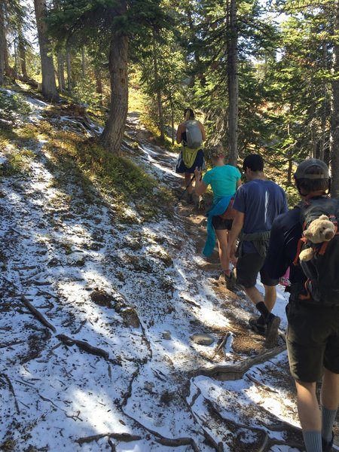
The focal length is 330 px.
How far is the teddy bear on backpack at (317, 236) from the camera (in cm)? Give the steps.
Endpoints: (298, 257), (334, 223)
True span ≈ 33.7 cm
Span in pixels = √((334 - 298)² + (257 - 223)²) = 50 px
Depth = focal length × true span / span in pixels = 330 × 33.7 / 50 = 222.4 cm
